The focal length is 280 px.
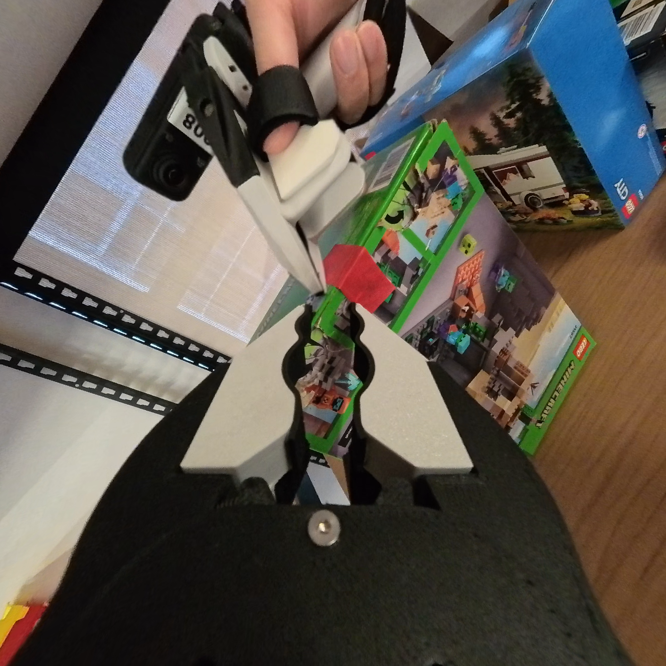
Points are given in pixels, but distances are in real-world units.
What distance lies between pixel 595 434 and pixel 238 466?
0.997 ft

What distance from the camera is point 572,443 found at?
0.245 metres

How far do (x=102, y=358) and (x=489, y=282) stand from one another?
62.4 centimetres

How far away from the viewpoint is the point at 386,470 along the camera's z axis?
69 millimetres

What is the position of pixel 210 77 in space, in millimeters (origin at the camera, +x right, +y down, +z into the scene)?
(-58, -121, 132)

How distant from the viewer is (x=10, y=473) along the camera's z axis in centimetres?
50.1

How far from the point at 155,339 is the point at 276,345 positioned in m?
0.531

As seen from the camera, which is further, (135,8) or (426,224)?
(135,8)

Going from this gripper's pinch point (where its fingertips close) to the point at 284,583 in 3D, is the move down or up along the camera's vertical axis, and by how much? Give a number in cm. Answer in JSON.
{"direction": "down", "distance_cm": 5.4}

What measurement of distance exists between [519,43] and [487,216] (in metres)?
0.145

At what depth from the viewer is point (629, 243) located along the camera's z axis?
28.7cm

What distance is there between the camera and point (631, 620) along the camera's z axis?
0.594 ft

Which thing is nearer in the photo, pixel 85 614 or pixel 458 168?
pixel 85 614

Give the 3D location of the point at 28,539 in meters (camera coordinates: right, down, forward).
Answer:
(-0.591, 0.400, 0.542)

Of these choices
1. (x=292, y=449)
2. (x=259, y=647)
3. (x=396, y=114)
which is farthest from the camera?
(x=396, y=114)

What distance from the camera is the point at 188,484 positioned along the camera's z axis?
61mm

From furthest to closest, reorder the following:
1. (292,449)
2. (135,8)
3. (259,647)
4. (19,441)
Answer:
(19,441) → (135,8) → (292,449) → (259,647)

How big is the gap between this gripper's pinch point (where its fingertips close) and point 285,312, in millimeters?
46

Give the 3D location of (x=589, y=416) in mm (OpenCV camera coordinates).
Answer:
(225, 74, 245)

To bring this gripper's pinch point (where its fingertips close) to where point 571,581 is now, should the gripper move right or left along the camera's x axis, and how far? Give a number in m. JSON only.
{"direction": "right", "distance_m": 0.041}

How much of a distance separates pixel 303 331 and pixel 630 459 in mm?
277

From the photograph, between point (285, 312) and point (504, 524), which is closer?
point (504, 524)

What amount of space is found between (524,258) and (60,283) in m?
0.644

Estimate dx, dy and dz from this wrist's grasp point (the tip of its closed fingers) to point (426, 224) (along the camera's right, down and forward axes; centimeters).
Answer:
(5.5, -4.8, 0.9)

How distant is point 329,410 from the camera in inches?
6.41

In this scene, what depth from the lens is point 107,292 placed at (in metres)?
0.489

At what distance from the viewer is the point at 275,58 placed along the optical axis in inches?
5.10
